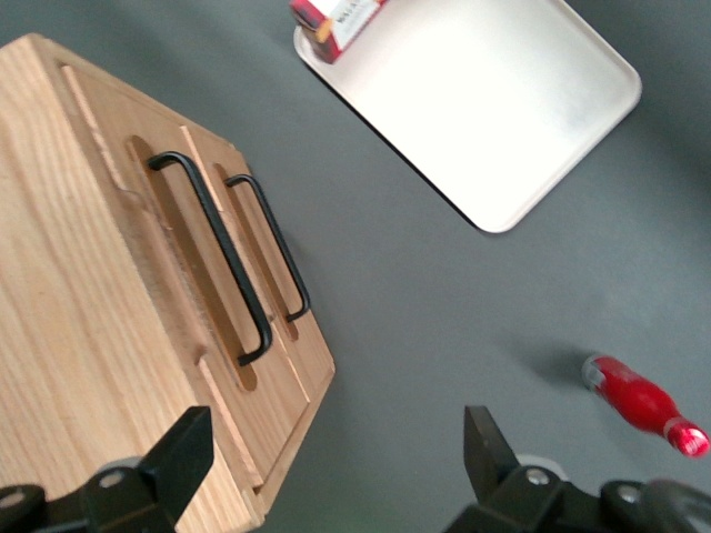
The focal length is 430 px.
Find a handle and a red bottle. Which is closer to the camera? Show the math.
Handle: at (159, 161), depth: about 31.2 cm
Red bottle: at (642, 404), depth: about 44.4 cm
Depths: 31.2 < 44.4
Answer: handle
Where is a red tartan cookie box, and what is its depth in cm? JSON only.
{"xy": [331, 22], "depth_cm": 47.7}
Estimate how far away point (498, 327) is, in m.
0.576
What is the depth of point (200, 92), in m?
0.585
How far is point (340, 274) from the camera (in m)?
0.591
